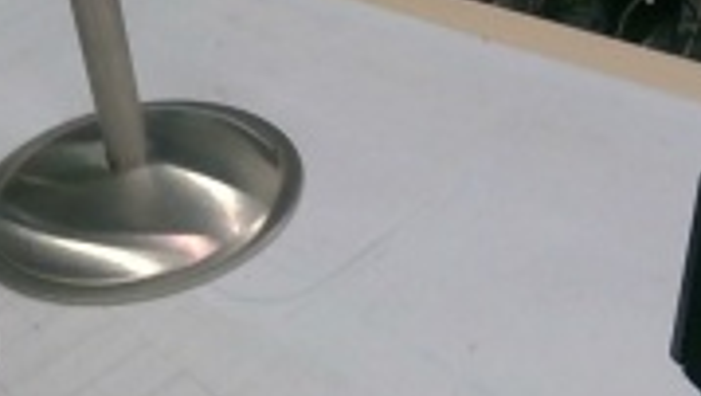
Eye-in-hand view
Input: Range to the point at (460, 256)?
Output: Around 325 millimeters.
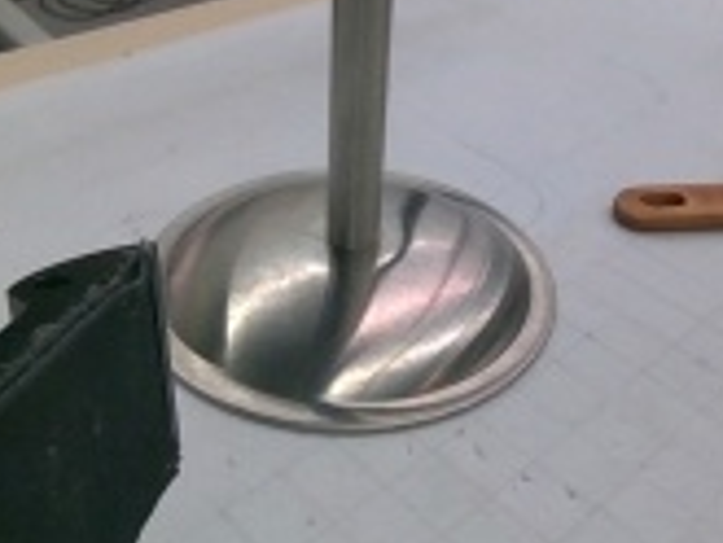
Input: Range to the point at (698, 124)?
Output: Around 465 millimeters.
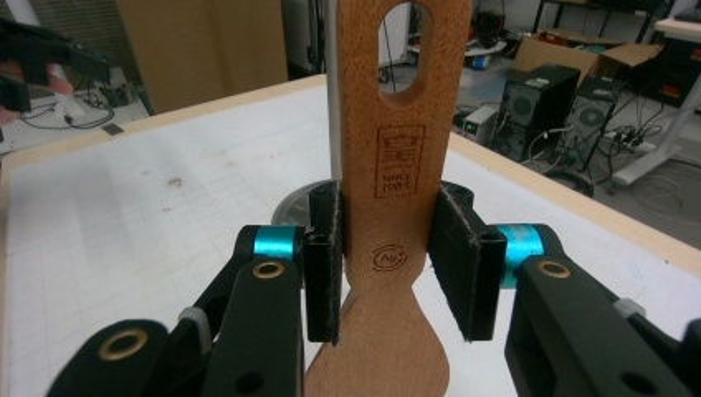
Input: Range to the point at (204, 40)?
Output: Around 1773 millimeters.
